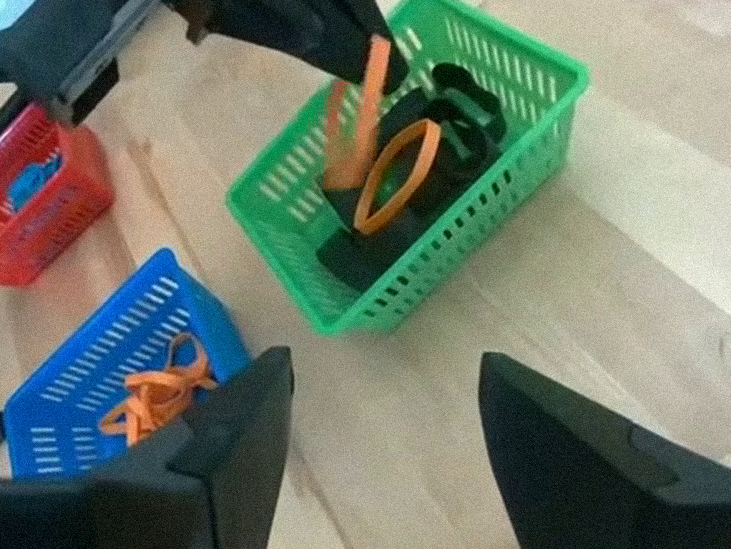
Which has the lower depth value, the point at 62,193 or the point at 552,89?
the point at 552,89

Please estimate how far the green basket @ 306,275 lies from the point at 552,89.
13.9cm

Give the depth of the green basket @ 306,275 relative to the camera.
26.5cm

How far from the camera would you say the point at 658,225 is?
23.7cm

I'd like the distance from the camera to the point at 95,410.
34.9cm

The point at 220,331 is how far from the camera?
29.0cm

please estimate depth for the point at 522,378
9.2cm

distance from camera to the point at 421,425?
25.5cm

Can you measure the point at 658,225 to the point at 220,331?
21.8cm

